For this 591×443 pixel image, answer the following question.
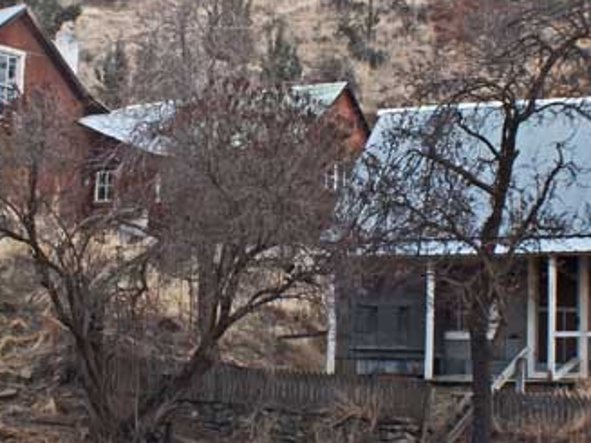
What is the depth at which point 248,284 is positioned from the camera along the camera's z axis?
58.1 ft

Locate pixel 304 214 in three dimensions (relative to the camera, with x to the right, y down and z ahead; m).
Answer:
(0.11, -0.09, 15.53)

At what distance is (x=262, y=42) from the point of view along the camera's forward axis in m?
50.9

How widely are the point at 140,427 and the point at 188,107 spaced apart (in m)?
4.71

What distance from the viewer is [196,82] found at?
22.0m

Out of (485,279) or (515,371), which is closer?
(485,279)

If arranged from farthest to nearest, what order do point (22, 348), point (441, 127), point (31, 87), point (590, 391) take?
point (31, 87), point (22, 348), point (590, 391), point (441, 127)

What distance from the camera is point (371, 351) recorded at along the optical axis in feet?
72.2

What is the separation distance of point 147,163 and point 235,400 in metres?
5.25

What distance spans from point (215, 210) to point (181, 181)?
127cm

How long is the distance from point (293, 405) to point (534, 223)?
4.31 m

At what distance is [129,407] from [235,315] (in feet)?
7.27

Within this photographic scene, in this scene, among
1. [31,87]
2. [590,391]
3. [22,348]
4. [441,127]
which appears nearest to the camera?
[441,127]

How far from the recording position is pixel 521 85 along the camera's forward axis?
16.3m

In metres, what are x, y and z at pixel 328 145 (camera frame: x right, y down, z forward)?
(0.47, -1.10, 17.87)

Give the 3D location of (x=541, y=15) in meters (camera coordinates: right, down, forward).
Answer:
(2.92, -2.45, 14.55)

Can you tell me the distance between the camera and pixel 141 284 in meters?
17.3

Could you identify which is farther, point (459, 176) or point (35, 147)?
point (35, 147)

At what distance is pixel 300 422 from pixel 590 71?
5.94 metres

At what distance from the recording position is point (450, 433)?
15.3 metres

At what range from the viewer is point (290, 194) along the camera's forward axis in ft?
51.2

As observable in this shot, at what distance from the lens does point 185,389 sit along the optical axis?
1681cm

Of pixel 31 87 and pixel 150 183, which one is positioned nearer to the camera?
pixel 150 183
